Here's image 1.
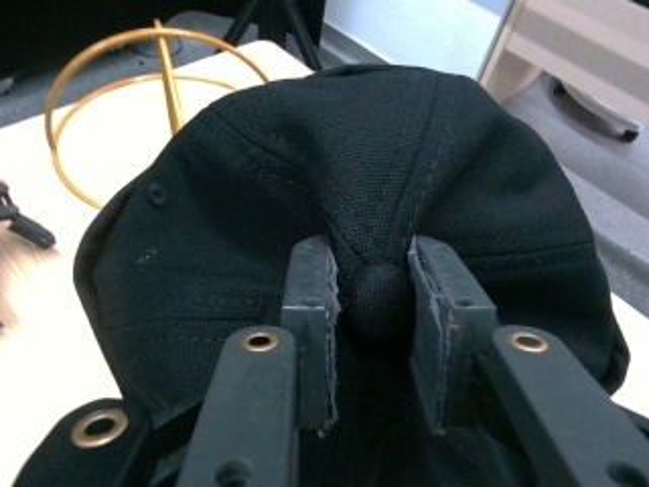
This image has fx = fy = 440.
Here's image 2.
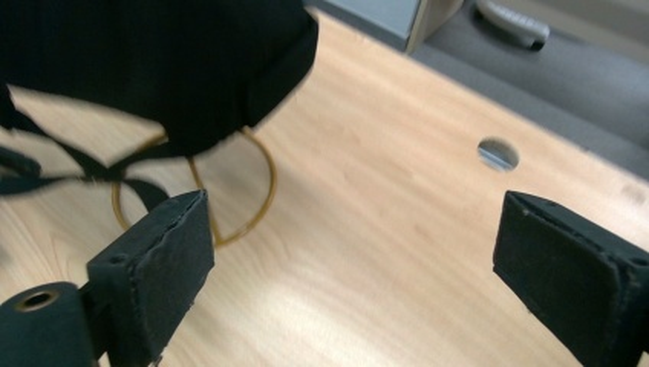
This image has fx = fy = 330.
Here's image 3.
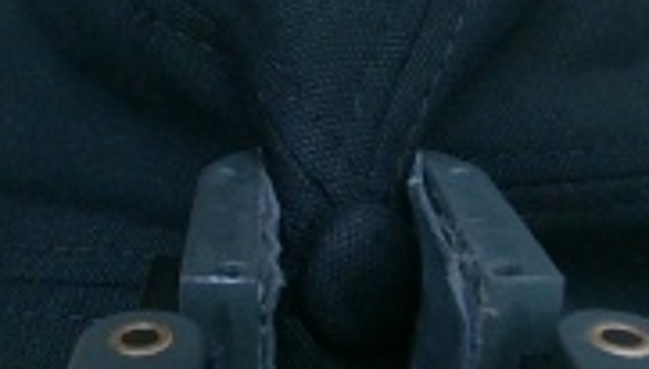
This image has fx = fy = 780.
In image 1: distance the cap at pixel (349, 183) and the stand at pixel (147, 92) 60.4 centimetres
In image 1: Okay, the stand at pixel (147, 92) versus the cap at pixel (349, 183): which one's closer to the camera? the cap
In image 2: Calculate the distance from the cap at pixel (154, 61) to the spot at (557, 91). 178.2 centimetres
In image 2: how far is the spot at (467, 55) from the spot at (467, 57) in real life 1.7 centimetres
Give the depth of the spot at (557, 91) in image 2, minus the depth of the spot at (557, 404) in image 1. 142.6 centimetres
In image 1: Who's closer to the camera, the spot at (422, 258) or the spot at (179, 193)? the spot at (422, 258)
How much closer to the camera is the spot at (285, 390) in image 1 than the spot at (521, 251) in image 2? 2.0 centimetres
